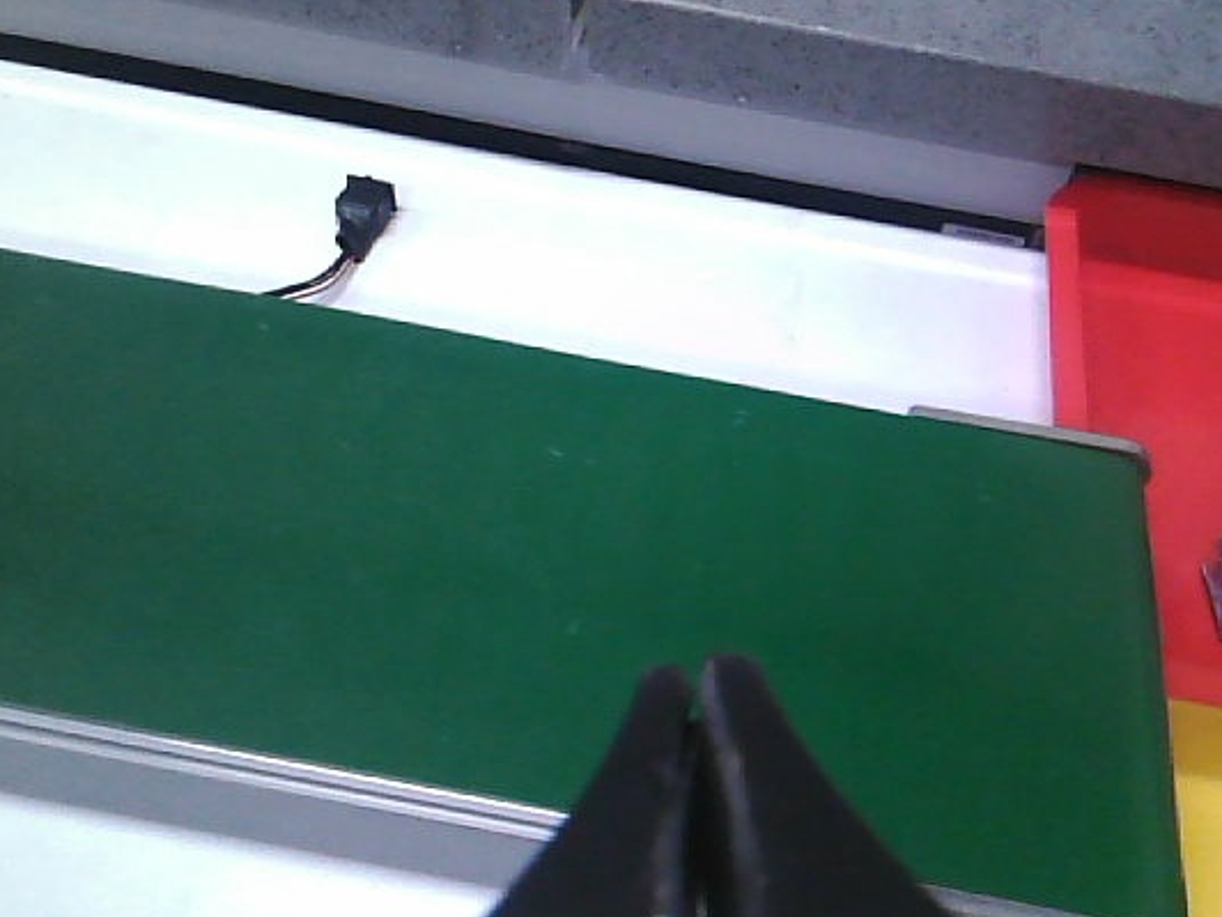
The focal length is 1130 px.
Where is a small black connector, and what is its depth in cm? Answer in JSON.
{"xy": [366, 205], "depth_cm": 49.0}
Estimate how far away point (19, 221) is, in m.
0.48
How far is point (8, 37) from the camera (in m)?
0.55
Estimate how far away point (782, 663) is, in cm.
31.0
